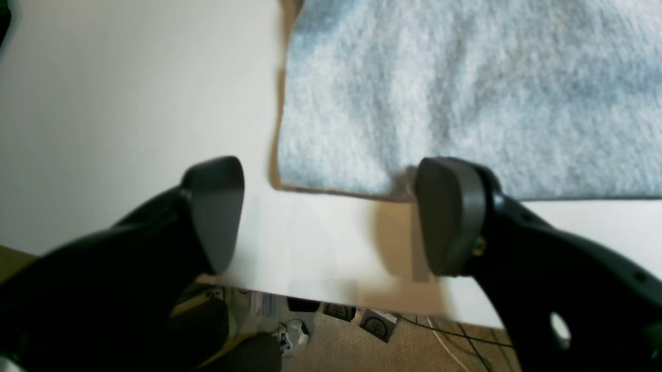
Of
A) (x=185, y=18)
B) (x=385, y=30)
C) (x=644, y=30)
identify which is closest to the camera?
(x=644, y=30)

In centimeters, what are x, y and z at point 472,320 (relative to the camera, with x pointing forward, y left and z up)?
(11.4, -5.5, -5.3)

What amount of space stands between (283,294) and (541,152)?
5.33 inches

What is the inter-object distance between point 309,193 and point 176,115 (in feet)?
0.391

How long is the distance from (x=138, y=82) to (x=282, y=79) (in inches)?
5.29

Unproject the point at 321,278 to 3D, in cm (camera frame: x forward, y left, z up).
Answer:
(14.2, 0.8, -4.5)

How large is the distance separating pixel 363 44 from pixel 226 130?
96 mm

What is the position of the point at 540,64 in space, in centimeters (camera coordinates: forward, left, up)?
(10.5, -7.7, 4.7)

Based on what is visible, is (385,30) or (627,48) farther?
(385,30)

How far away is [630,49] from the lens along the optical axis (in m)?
0.094

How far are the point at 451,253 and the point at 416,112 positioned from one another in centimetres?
7.1

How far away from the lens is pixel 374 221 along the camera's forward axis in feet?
0.432

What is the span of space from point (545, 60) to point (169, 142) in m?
0.215

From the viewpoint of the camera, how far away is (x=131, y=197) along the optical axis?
0.210m

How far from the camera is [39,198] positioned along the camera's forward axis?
26.9 centimetres

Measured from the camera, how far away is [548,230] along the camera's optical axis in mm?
62

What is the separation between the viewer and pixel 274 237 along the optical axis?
0.155 metres

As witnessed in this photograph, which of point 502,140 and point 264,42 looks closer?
point 502,140

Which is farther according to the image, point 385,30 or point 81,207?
point 81,207

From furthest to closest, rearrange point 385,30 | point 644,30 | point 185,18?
point 185,18, point 385,30, point 644,30

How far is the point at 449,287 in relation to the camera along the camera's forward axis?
0.385 feet

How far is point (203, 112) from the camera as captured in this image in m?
0.183

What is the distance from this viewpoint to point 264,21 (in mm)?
164
